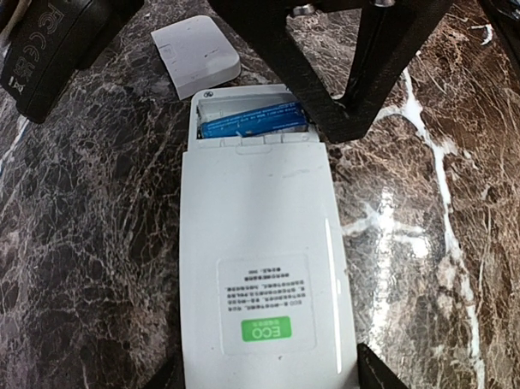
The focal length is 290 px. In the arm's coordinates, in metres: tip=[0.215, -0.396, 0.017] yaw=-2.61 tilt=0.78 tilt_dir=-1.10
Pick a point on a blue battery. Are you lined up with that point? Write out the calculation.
Blue battery: pixel (284, 115)
Spot straight below the gripper: (273, 361)
Error right in the image ≈ 0.006 m
Error up in the image ≈ 0.091 m
Image right, in the arm's axes = (cos(yaw), sin(yaw)) = (cos(-2.61), sin(-2.61)) = (-0.862, -0.507)
Image up, in the arm's axes = (-sin(yaw), cos(yaw)) = (0.507, -0.862)
Move = error right × image right + error up × image up = 0.006 × (-0.862, -0.507) + 0.091 × (0.507, -0.862) = (0.041, -0.081) m
New position = tip + move = (0.215, -0.396) + (0.041, -0.081) = (0.256, -0.477) m
Length of the move = √(0.041² + (-0.081)²) = 0.091 m
Lined up (within 0.02 m)? 0.091 ≥ 0.02, so no
